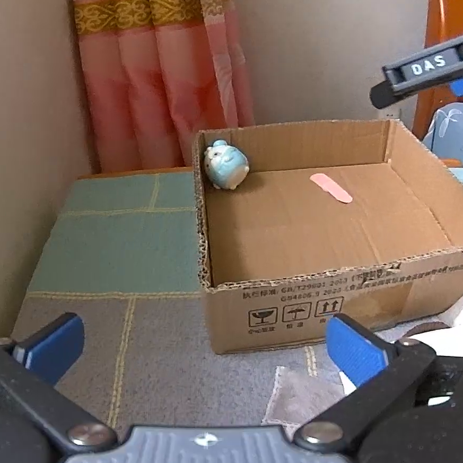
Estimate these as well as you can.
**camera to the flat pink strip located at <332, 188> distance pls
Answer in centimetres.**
Around 44 centimetres.

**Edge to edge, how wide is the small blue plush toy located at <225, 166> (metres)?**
Around 0.06 metres.

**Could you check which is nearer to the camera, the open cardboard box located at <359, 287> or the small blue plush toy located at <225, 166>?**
The open cardboard box.

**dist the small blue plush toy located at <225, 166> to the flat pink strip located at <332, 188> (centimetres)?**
Around 13 centimetres.

